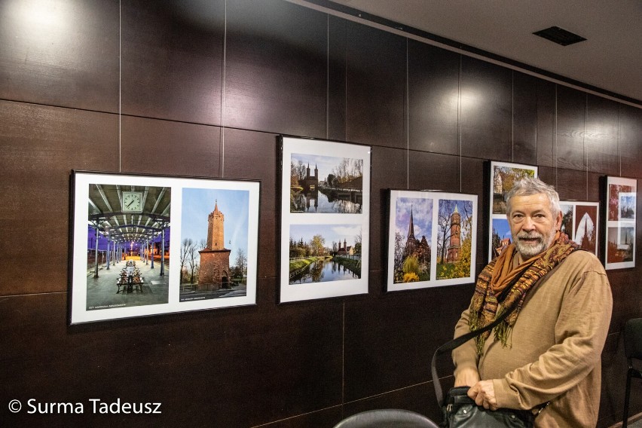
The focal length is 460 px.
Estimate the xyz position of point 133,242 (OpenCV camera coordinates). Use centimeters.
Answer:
(-87, 13, 212)

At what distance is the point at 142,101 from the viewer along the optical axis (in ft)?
7.15

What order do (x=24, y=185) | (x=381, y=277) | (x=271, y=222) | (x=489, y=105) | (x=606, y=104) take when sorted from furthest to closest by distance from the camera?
(x=606, y=104), (x=489, y=105), (x=381, y=277), (x=271, y=222), (x=24, y=185)

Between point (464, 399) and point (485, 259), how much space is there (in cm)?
191

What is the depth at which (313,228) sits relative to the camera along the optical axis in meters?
2.69

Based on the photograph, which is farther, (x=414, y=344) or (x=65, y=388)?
(x=414, y=344)

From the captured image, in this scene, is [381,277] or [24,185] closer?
[24,185]

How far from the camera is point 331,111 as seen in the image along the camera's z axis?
280cm

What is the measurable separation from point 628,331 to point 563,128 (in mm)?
1947

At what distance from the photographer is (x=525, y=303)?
1.98m

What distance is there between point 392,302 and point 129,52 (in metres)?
2.15

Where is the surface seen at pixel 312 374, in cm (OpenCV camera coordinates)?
(-5, 95, 272)

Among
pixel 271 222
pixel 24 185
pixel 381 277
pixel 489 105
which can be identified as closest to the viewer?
pixel 24 185

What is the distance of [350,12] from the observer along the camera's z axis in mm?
2793

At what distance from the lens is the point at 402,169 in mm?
3121

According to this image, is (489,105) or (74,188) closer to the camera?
(74,188)

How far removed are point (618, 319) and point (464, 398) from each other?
352cm

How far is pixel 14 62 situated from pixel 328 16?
1687mm

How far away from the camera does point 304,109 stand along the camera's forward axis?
269 centimetres

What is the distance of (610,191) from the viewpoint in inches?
178

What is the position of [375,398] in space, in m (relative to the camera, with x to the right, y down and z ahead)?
(0.36, 1.21, 3.01)

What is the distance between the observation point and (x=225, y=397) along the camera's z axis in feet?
7.95

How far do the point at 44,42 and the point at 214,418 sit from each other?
1942 mm
